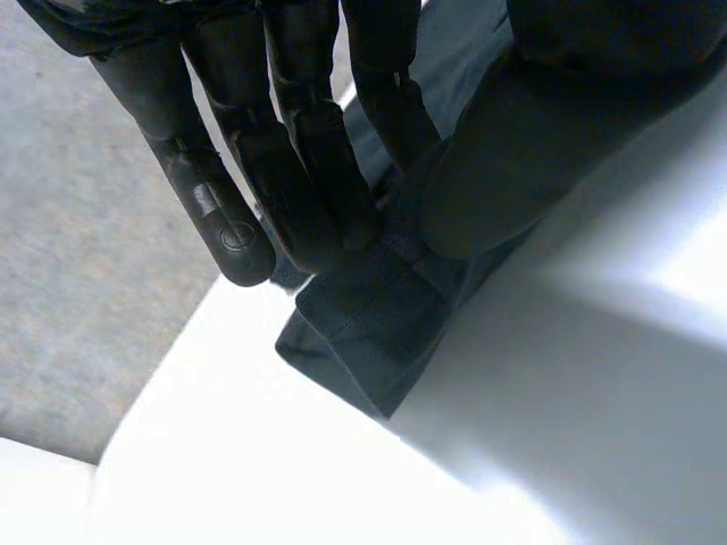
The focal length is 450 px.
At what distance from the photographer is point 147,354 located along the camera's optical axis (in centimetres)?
66.0

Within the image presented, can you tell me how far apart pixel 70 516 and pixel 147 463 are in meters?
0.139

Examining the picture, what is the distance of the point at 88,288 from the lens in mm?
609

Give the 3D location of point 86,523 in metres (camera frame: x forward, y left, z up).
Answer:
(0.545, 0.343, -0.306)

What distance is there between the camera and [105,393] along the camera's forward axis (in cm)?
64.6

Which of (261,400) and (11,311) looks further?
(11,311)

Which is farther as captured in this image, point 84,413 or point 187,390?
point 84,413

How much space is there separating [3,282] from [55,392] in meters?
0.166

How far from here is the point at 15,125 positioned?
1.763ft

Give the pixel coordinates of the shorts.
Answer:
(364, 329)

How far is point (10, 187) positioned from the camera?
54.8 centimetres

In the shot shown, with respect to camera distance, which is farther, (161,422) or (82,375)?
(82,375)

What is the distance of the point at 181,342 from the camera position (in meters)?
0.650

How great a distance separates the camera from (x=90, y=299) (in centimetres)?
61.3

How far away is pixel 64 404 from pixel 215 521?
0.410m

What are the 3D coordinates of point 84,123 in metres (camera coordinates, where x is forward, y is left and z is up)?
(0.567, 0.359, 0.197)

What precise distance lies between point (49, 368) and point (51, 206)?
0.734 feet

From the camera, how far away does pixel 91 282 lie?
0.609 meters
